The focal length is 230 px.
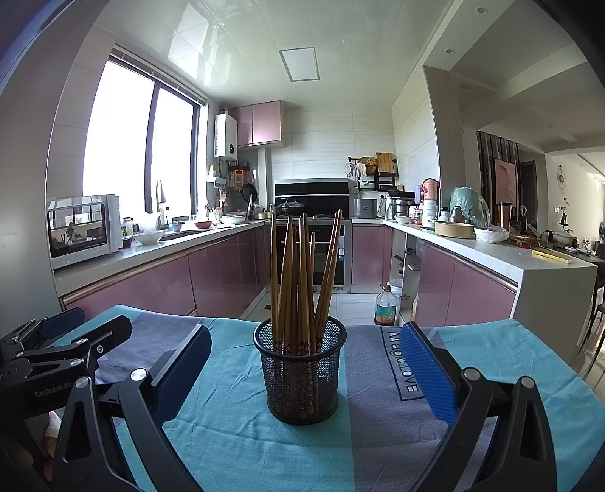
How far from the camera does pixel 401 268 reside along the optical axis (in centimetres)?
185.2

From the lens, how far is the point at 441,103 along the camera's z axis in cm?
127.8

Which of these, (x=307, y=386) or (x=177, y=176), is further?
(x=177, y=176)

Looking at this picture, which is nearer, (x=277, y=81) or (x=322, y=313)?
(x=322, y=313)

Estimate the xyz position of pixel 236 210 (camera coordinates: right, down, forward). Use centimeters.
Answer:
(-81.5, -61.7, 265.9)

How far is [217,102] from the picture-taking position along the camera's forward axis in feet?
6.83

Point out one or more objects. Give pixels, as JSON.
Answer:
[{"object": "black mesh cup", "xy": [301, 373]}]

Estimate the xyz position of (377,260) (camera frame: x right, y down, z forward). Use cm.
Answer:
(74.6, -1.2, 230.7)

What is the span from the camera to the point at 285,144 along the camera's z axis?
2.64 meters

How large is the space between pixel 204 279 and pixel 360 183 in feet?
6.94

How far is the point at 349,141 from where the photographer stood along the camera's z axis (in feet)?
8.38

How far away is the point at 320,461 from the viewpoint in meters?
0.15

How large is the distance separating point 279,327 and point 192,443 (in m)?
0.16

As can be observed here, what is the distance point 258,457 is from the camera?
152 mm

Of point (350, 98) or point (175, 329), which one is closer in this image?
point (175, 329)

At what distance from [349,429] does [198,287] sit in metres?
1.16

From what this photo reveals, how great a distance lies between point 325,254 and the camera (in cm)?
236.5

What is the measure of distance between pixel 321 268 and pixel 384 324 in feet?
3.12
